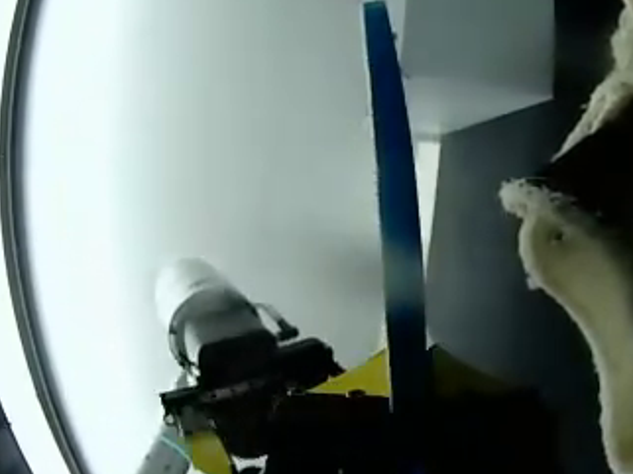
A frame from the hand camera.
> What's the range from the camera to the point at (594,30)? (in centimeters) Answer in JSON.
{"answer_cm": 23.3}
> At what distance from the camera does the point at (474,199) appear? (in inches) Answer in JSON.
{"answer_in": 20.0}
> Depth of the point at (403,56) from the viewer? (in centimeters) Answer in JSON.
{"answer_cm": 30.5}
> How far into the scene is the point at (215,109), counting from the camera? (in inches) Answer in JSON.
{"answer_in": 60.2}
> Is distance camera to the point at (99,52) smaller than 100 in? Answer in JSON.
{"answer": true}
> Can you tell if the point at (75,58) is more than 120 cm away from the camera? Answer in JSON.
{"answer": true}
